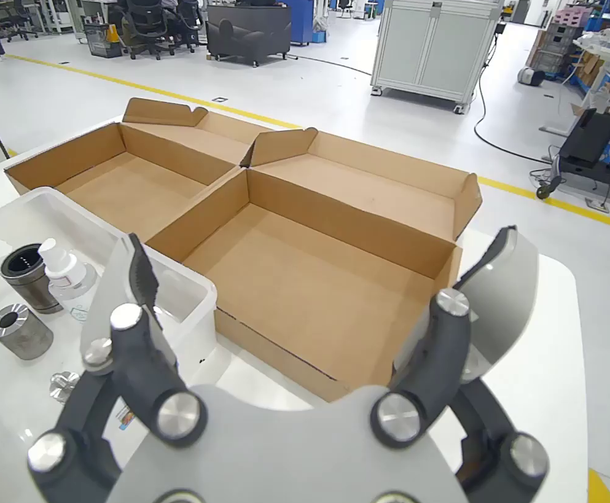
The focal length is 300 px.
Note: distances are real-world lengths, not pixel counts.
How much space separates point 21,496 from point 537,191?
210.9cm

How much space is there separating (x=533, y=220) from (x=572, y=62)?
347.2 centimetres

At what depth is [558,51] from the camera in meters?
3.08

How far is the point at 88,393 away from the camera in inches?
3.09

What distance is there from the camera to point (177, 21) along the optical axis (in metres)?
3.03

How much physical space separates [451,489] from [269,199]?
1.453ft

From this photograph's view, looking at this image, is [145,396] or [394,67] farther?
[394,67]

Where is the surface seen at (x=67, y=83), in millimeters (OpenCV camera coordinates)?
(-2189, -1526, 2429)

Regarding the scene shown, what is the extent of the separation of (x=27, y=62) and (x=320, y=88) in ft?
10.96

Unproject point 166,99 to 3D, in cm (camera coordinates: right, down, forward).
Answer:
(-113.3, -122.9, 224.0)

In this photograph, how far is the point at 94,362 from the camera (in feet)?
0.27

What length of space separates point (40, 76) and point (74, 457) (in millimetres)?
3969

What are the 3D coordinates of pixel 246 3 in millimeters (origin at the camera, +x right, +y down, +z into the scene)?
(-620, -2552, 2700)

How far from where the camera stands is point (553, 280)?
1.399 feet

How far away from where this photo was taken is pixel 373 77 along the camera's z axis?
2.35 meters

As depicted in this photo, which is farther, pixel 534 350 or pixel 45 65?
pixel 45 65

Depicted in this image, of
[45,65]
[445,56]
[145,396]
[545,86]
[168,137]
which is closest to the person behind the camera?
[145,396]

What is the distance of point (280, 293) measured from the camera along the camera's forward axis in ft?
1.24

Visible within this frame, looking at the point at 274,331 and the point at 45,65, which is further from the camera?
the point at 45,65

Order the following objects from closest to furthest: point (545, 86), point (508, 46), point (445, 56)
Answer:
point (445, 56), point (545, 86), point (508, 46)

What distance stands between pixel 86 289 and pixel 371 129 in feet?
6.83

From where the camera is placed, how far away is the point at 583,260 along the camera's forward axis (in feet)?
4.08

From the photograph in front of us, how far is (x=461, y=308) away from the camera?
83 millimetres
